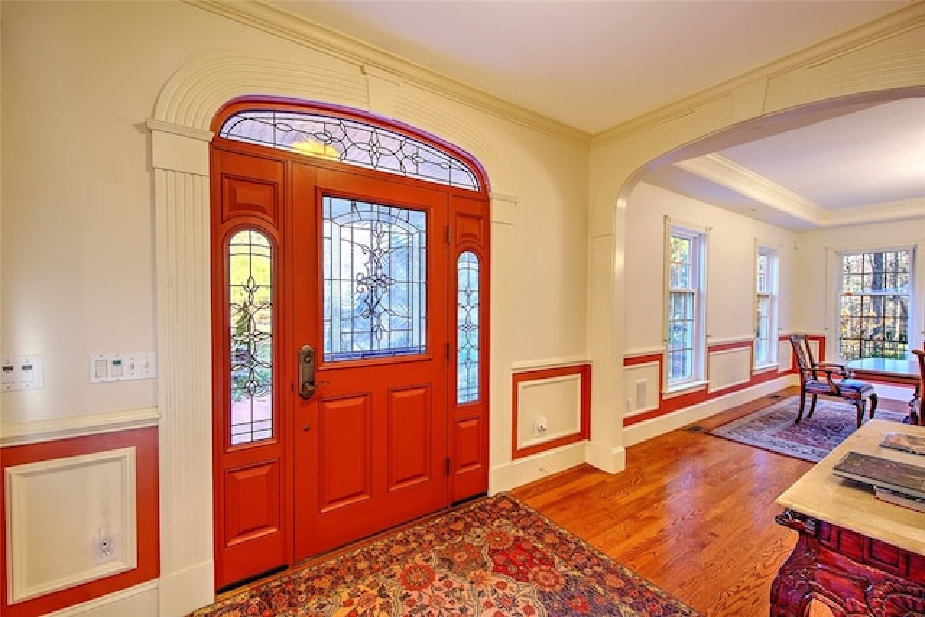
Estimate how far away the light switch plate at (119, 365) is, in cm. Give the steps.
Edge pixels: (89, 369), (156, 364)
True size ≈ 28.4 cm
Apparent size = √((156 - 89)² + (369 - 364)²) = 67 px
Focal length ≈ 390 px
Distance from the camera = focal length · true size / apparent size = 390 · 28.4 / 67 = 165.3 cm
